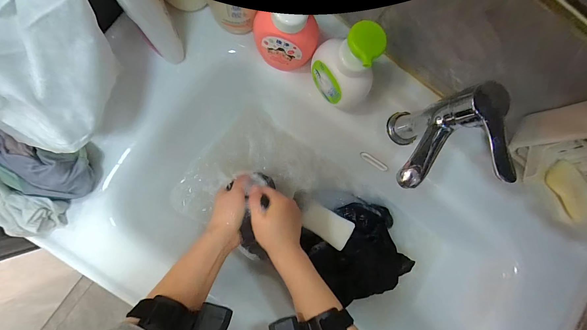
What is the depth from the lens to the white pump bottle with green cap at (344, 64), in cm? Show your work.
Edge pixels: (370, 20), (337, 107)
Actual size across the line of sight ~ 12.3 cm
Size in the image = sqrt((370 - 337)**2 + (107 - 20)**2) = 93 px
Focal length ~ 260 px
Depth = focal length * actual size / size in the image = 260 * 12.3 / 93 = 34.4 cm
